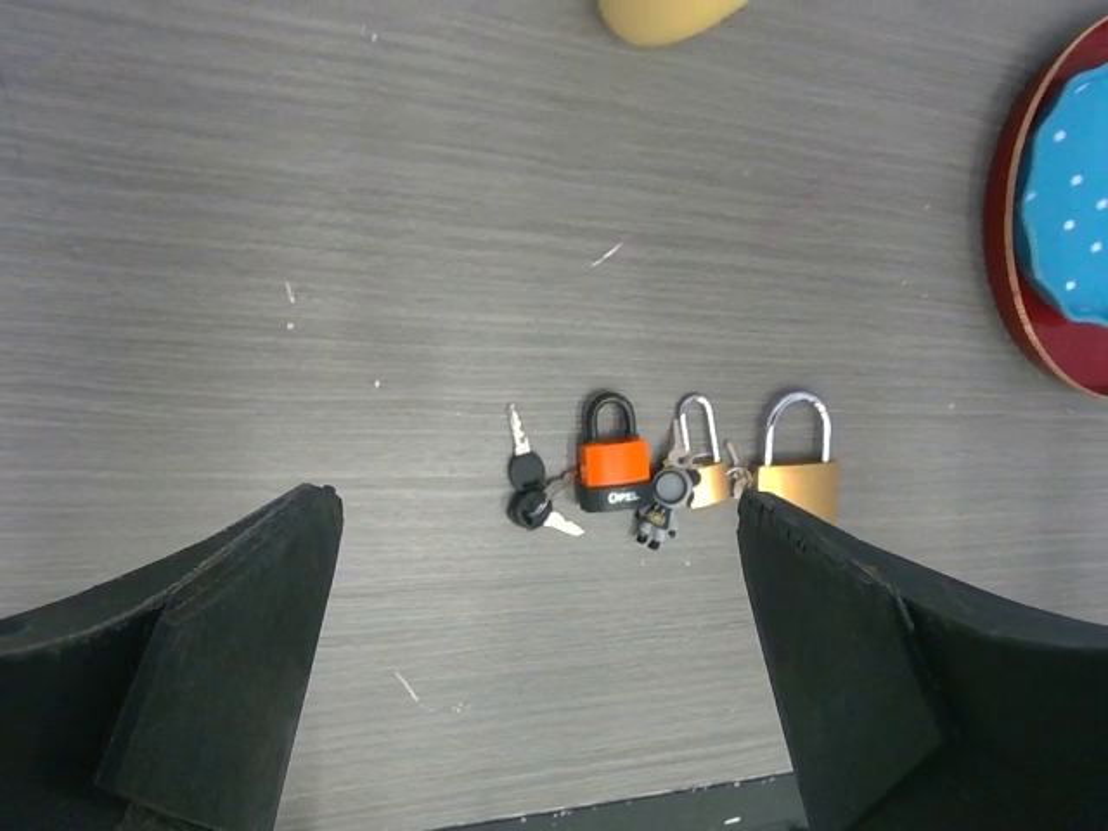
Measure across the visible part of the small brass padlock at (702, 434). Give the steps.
Physical size ~ 7.4 cm
Edge pixels: (697, 393), (712, 504)
Apparent size = sqrt((712 - 697)**2 + (504 - 393)**2) = 112 px
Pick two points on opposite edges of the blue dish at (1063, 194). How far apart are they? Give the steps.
Physical size ~ 16.0 cm
Edge pixels: (1062, 92), (1062, 314)
Apparent size = 314 - 92 = 222 px
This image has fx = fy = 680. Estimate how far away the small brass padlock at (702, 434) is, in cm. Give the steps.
Distance = focal length * physical size / apparent size = 680 * 7.4 / 112 = 44.9 cm
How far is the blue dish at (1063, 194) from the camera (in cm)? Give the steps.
Distance = focal length * physical size / apparent size = 680 * 16.0 / 222 = 49.0 cm
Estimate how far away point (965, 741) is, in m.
0.07
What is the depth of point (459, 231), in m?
0.39
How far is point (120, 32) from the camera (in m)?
0.33
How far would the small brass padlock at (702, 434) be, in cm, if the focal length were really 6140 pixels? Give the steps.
Distance = focal length * physical size / apparent size = 6140 * 7.4 / 112 = 405.7 cm
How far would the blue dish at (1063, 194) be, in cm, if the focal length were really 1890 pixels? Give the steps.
Distance = focal length * physical size / apparent size = 1890 * 16.0 / 222 = 136.2 cm
